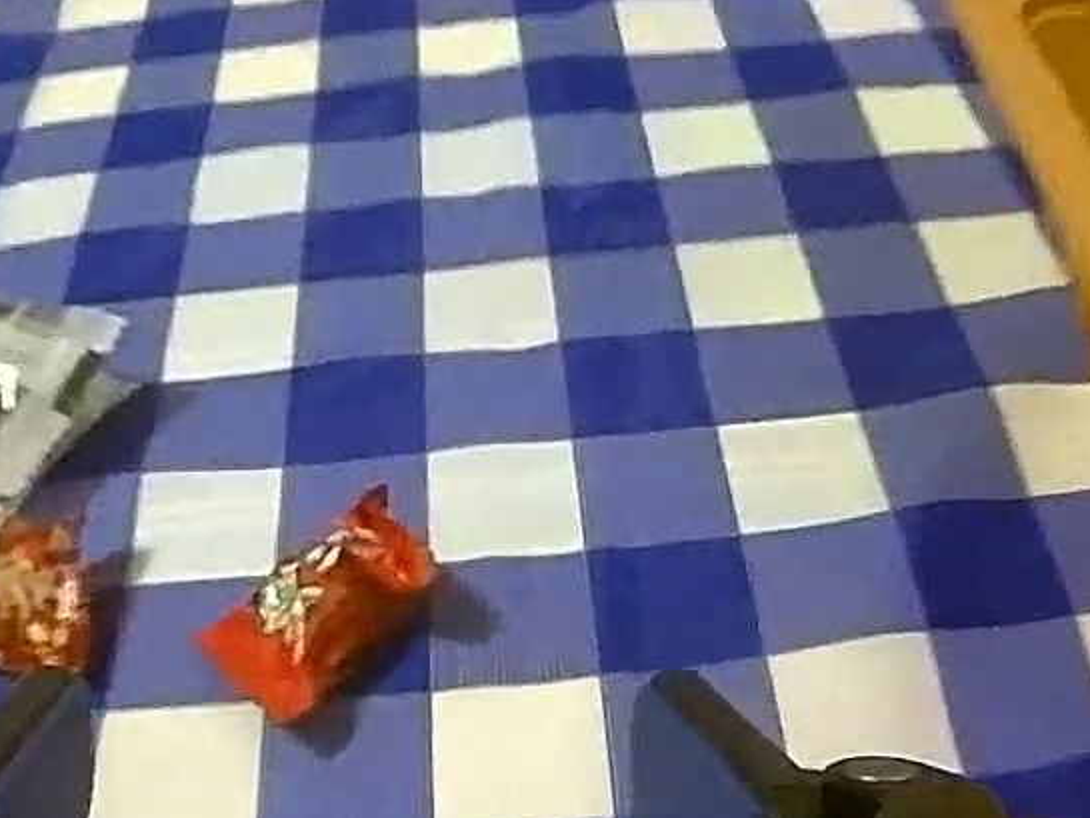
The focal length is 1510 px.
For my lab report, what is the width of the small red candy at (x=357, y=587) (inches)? 0.8
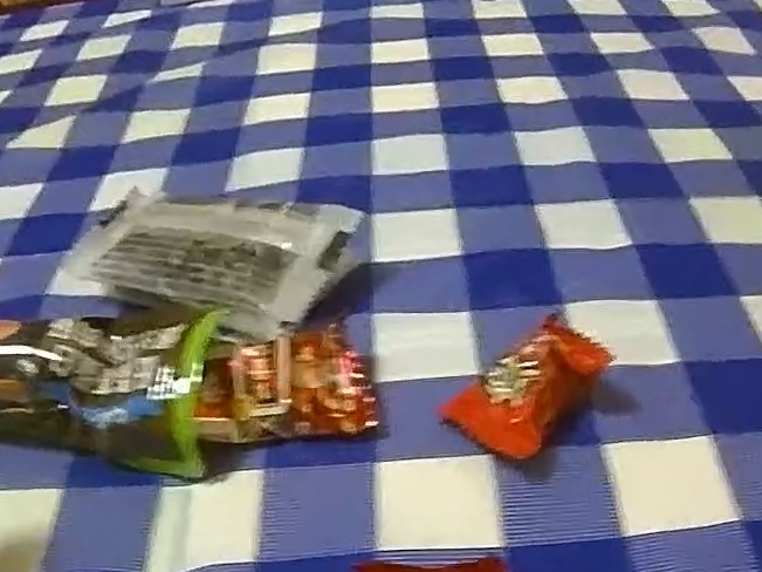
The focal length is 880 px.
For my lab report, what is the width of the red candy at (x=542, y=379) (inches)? 0.8
